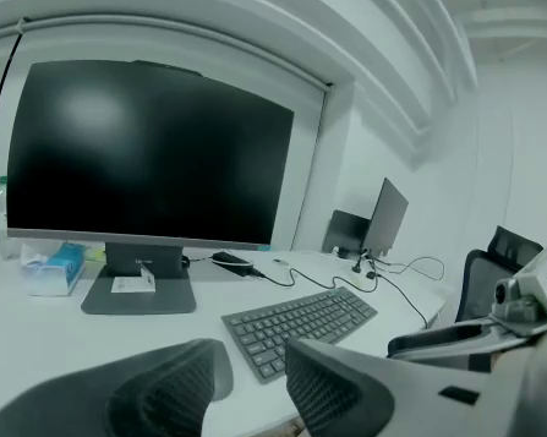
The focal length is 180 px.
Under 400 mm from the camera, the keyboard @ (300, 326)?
Yes.
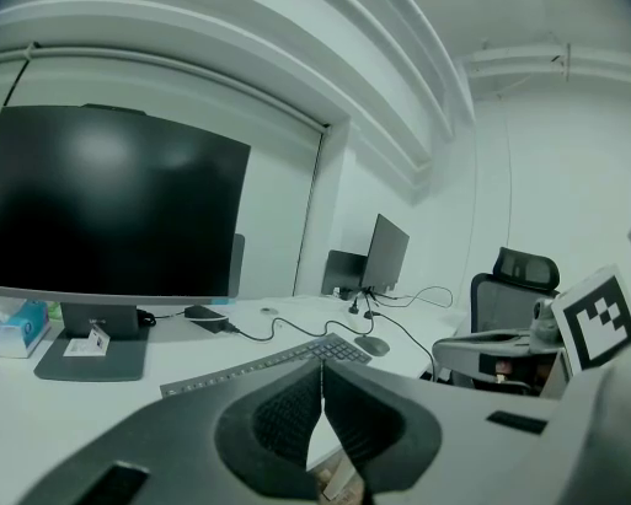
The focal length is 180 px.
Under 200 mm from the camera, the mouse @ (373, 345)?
No.
